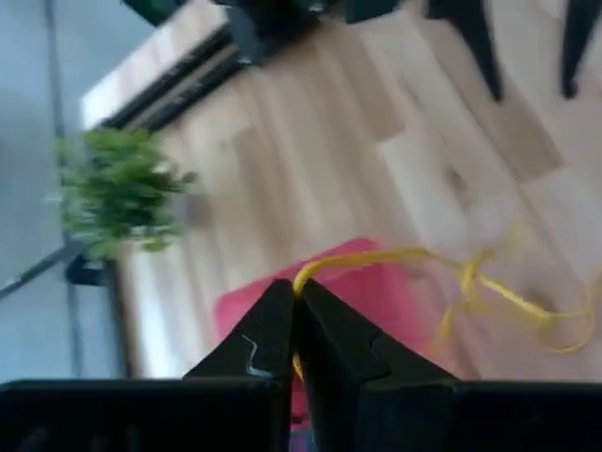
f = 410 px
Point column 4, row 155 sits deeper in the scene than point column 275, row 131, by 91.7 inches.
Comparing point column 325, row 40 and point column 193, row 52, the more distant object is point column 193, row 52.
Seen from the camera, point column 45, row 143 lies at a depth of 101.9 inches.
